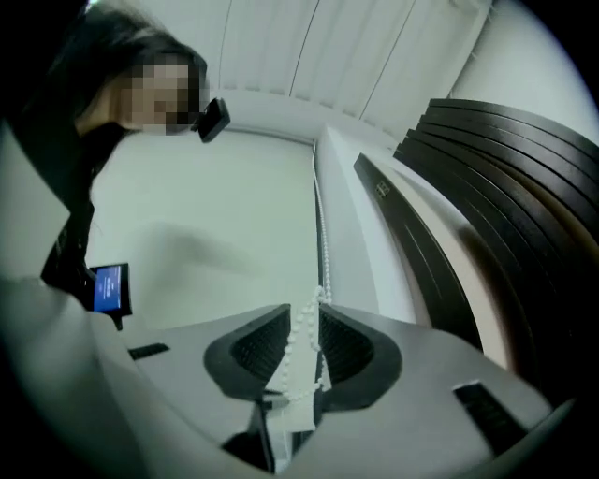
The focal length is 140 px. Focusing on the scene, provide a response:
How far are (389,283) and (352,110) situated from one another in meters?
1.644

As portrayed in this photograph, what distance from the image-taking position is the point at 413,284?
0.706 feet

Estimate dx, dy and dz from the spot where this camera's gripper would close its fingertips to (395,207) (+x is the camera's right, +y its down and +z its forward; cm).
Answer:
(22.9, -12.2, 18.3)

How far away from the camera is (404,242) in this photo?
0.251 metres

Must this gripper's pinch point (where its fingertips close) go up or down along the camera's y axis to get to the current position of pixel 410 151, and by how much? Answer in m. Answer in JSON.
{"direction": "up", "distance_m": 0.345}

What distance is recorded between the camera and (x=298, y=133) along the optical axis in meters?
1.057

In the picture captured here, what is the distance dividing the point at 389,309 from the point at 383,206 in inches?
9.72

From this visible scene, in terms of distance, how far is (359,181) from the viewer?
1.417 ft

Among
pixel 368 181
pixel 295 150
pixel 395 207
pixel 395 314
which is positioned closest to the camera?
pixel 395 314

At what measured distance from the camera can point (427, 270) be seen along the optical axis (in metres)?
0.191

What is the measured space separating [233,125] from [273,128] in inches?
13.87

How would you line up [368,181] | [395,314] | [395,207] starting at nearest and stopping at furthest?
[395,314], [395,207], [368,181]

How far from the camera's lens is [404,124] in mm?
1083

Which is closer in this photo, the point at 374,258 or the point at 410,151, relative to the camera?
the point at 374,258

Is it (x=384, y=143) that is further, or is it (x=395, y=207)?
(x=384, y=143)

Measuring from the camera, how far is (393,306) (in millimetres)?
199

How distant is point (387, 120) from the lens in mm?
1096

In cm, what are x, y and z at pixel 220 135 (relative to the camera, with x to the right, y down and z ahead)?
(-61.5, -78.9, 87.3)

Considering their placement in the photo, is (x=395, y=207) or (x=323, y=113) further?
(x=323, y=113)

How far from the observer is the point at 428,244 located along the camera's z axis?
0.201m

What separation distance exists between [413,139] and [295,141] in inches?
38.42

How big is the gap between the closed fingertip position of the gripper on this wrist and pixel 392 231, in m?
0.296

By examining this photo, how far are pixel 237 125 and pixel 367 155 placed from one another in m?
1.152

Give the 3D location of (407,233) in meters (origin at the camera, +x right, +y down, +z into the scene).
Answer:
(0.220, -0.007, 0.248)

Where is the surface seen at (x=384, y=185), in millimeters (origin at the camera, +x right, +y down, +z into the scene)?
(226, -137, 334)

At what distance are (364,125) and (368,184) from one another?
1.278 meters
